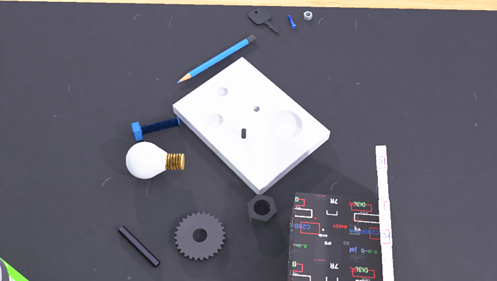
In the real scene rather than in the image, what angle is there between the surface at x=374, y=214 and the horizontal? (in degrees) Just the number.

0

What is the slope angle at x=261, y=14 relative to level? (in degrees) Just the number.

0

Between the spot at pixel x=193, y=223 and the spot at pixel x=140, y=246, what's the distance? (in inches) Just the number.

2.1

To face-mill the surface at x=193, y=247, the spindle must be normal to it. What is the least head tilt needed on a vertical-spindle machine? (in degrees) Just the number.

0

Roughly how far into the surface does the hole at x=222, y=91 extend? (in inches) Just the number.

0.2

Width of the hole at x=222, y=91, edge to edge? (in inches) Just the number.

0.5

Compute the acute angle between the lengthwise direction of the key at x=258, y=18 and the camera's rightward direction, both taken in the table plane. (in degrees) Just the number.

52

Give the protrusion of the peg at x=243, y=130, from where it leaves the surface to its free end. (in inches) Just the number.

0.5

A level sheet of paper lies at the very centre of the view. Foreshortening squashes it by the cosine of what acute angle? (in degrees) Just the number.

32

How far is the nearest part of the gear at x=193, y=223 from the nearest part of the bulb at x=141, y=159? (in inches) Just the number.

1.8

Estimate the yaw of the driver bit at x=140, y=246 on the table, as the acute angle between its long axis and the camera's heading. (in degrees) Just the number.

48

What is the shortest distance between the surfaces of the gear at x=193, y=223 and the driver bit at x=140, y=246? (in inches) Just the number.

0.7

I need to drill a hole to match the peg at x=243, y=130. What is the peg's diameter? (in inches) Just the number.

0.2

